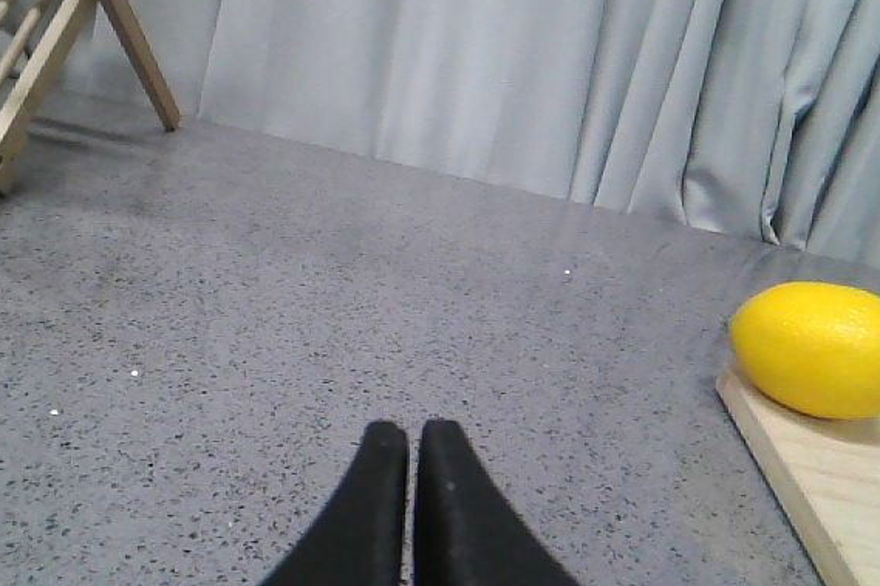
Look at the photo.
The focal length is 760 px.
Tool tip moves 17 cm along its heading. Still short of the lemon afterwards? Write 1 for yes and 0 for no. 1
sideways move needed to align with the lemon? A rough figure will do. Right: 19 cm.
